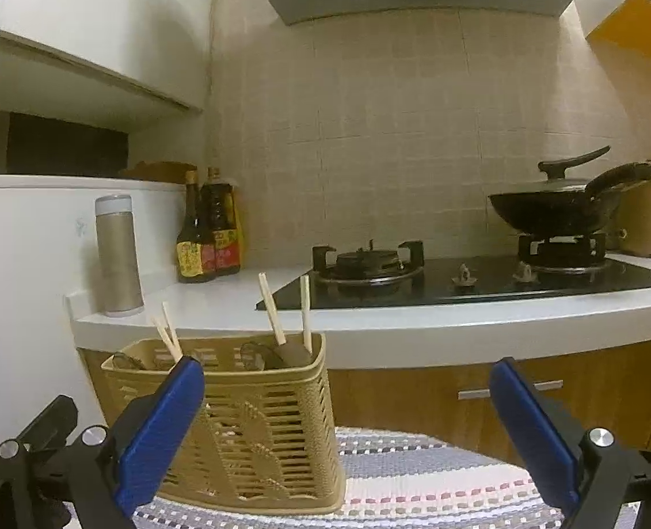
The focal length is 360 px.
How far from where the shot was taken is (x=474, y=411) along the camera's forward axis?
39.2 cm

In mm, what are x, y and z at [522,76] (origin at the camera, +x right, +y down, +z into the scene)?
(556, -548, 794)

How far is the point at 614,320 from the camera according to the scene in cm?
32.5

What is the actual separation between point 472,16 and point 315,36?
483 mm

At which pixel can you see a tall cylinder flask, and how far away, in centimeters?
(118, 254), 51.4 centimeters

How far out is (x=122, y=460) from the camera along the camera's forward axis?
0.057 metres

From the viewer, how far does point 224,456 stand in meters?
0.240

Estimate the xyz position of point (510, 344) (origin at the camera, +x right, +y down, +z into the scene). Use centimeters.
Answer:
(21.2, 9.2, 35.8)

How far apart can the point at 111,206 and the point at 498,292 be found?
0.610 metres

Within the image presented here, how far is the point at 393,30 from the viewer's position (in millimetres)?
856

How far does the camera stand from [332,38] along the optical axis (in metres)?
0.897

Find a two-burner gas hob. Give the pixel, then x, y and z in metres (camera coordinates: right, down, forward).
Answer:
(466, 277), at (0.206, 0.019, 0.488)

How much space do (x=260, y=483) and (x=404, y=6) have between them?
1144 mm

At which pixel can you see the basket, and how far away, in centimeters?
(231, 421), 23.1 centimeters

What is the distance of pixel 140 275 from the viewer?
0.710 m

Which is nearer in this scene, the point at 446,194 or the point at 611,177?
the point at 611,177

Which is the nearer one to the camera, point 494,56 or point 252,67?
point 494,56

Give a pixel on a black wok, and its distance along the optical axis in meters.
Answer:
[552, 213], 0.542 meters

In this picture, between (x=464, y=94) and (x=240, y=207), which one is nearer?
(x=464, y=94)

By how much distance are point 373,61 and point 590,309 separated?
0.858 metres

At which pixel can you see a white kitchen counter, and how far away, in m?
[466, 321], 0.377 m

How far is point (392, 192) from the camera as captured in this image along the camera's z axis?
36.69 inches
